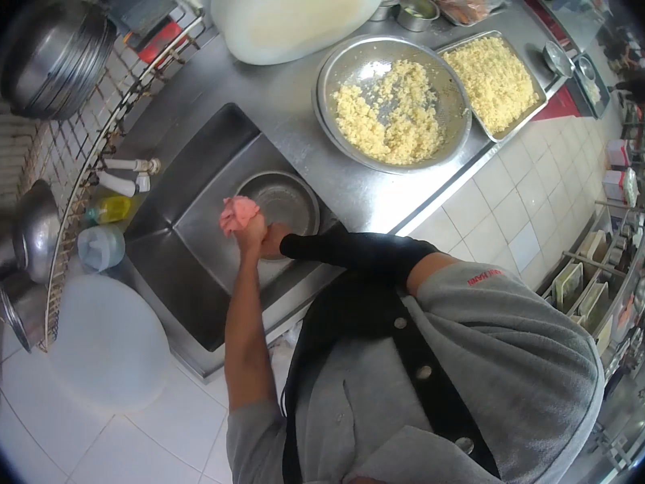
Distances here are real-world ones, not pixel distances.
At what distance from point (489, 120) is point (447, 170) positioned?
0.705 feet

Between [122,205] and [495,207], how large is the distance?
6.741 ft

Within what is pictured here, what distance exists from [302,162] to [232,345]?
0.447 meters

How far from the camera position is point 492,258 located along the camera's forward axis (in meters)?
1.478

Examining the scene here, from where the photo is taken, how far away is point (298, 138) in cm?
58.5

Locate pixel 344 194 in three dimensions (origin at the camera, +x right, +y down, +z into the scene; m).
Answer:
(0.055, -0.119, 0.609)

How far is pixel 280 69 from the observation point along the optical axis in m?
0.558

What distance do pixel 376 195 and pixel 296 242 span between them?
235mm

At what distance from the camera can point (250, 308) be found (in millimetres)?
424

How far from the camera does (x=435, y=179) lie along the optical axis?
0.598 metres

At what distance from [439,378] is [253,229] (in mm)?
498

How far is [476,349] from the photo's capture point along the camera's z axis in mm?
154

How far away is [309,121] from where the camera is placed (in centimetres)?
57.2

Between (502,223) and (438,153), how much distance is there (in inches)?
55.17

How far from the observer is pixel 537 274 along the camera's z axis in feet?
4.945

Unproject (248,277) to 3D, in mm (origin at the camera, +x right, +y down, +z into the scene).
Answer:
(-149, 71, 484)

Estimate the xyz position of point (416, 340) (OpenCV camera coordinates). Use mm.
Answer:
(93, 97, 219)

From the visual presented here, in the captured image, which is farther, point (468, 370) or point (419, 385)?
point (419, 385)

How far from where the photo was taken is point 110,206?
555 mm
